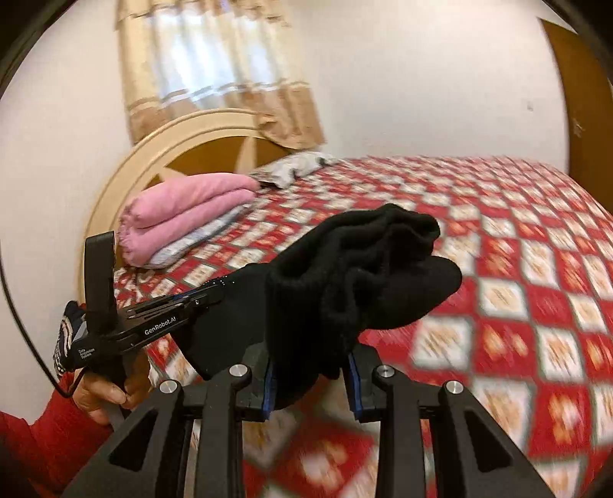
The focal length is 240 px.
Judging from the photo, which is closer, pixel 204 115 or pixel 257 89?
pixel 204 115

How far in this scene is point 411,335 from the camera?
293mm

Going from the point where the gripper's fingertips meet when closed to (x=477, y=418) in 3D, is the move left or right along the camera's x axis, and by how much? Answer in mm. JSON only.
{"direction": "right", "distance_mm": 52}

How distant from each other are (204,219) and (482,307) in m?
0.832

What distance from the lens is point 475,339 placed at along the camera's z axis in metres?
0.244

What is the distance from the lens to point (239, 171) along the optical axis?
1.309 m

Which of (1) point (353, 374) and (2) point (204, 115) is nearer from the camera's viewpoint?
(1) point (353, 374)

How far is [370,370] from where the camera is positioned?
80 millimetres

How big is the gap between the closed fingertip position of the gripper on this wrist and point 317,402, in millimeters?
172

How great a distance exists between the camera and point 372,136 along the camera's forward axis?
1937 mm

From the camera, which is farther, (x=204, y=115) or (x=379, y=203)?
(x=204, y=115)

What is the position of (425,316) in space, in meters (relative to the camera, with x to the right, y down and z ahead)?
(0.173, 0.078, 0.313)

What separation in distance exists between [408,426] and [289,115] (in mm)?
1877

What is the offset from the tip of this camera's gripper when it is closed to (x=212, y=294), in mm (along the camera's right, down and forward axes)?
(-107, -3, 111)

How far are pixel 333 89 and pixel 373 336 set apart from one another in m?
2.315

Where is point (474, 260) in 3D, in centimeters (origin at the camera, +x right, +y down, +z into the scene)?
(31.8, -0.6, 37.1)

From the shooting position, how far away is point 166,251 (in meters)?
0.658

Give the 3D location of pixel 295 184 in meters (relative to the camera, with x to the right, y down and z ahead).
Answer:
(-0.065, -0.392, 1.128)

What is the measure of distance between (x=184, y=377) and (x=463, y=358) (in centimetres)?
42.3

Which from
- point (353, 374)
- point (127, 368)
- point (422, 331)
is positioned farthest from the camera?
point (422, 331)

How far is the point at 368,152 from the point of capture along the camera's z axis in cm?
205.0

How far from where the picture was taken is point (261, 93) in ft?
4.353

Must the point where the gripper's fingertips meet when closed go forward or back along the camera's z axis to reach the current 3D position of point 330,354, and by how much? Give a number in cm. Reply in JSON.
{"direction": "back", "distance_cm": 3.7}

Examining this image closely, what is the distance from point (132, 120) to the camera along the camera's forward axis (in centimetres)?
73.8

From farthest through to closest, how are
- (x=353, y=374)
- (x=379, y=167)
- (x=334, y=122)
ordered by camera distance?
(x=334, y=122), (x=379, y=167), (x=353, y=374)

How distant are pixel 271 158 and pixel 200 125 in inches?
22.60

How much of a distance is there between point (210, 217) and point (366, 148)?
1.806 meters
